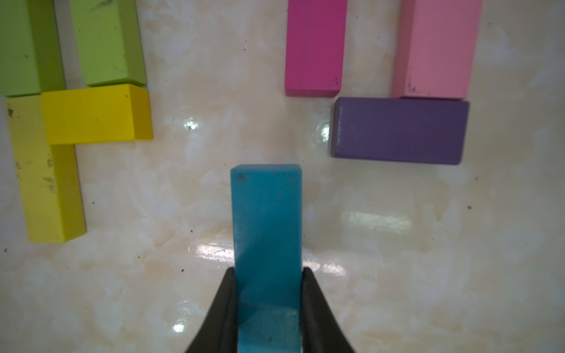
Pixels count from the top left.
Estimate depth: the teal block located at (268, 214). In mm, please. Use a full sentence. The teal block located at (268, 214) appears at a camera distance of 76 mm.
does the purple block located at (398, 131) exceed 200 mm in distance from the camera no
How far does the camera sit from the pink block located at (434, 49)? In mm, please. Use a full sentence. The pink block located at (434, 49) appears at a camera distance of 97 mm.
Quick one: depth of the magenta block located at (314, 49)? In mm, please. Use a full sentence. Seen from the camera, the magenta block located at (314, 49) lies at a depth of 103 mm.
